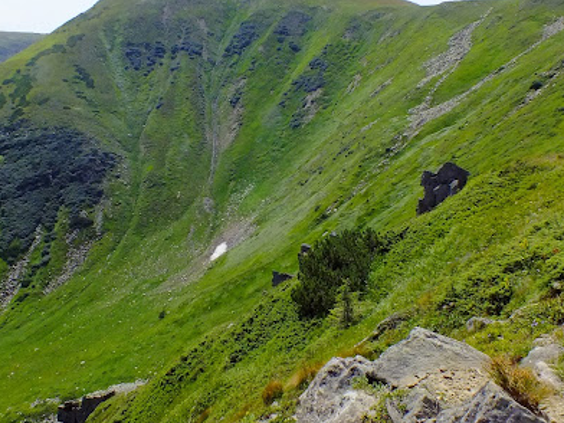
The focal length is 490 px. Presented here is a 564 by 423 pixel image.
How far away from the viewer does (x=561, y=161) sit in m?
32.5

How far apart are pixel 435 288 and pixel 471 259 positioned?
2.85 meters

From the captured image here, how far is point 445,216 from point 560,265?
44.9 feet

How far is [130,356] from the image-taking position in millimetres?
75066

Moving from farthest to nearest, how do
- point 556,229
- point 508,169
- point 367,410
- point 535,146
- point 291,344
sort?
point 535,146 → point 508,169 → point 291,344 → point 556,229 → point 367,410

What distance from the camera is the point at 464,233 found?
28.5 m

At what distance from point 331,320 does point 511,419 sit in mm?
16485

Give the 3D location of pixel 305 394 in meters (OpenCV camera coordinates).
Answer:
(0.79, 6.47, 17.60)

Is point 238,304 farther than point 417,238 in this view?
Yes

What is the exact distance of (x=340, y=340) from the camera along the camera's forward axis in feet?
79.3

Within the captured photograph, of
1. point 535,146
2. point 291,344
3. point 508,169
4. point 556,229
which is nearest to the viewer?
point 556,229

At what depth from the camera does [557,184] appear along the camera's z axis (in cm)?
2816

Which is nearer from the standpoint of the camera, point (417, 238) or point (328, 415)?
point (328, 415)

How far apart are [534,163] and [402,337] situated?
66.9 ft

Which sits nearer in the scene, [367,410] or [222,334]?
[367,410]

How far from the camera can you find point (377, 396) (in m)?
14.6

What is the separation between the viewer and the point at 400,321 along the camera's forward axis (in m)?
21.0

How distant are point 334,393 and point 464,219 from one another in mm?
17729

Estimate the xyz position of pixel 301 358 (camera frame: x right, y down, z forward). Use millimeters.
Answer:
(899, 7340, 24810)

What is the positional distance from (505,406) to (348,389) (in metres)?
5.38

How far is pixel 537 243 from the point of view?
21.0 meters

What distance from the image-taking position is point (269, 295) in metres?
38.1

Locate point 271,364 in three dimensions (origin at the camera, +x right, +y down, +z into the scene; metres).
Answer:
(-0.65, 8.34, 26.97)
